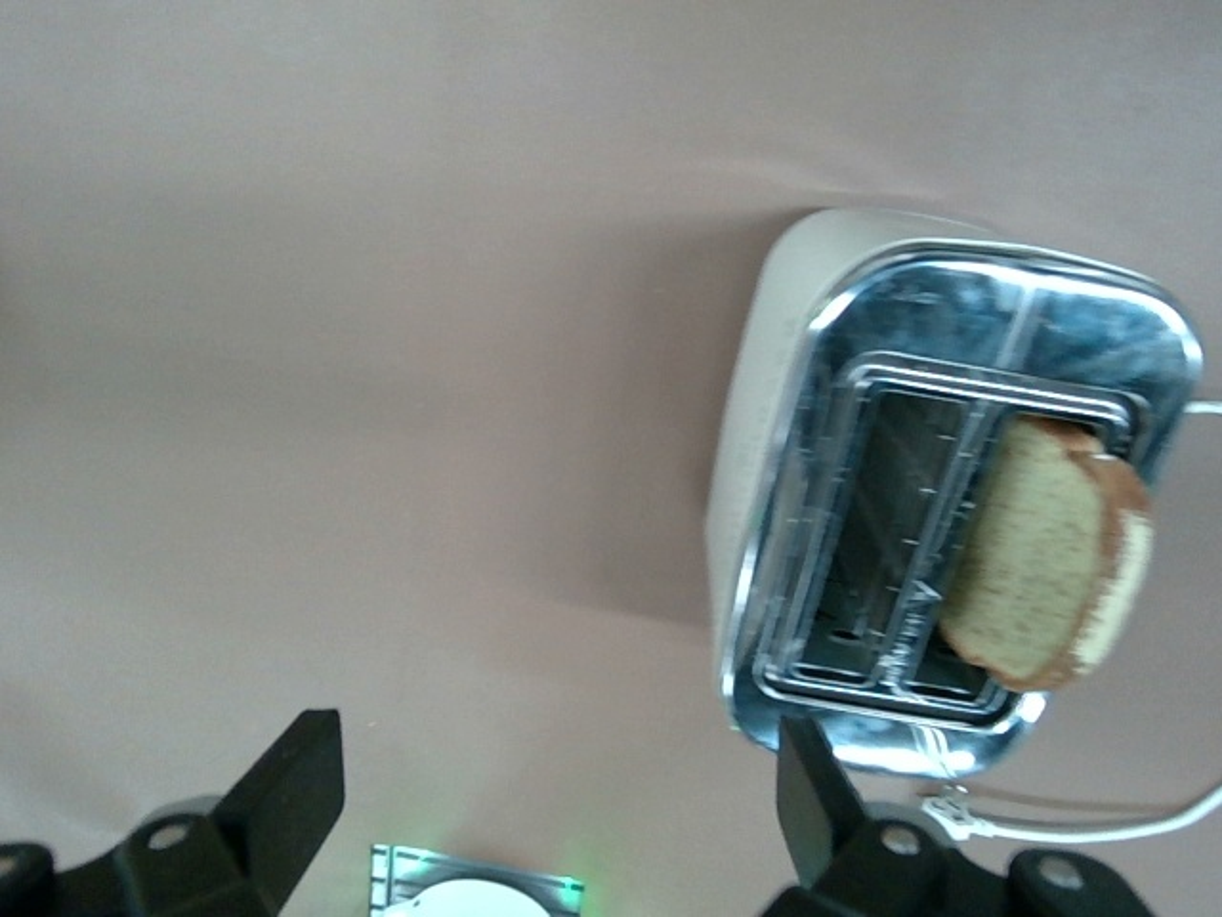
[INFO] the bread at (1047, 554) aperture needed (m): 0.069
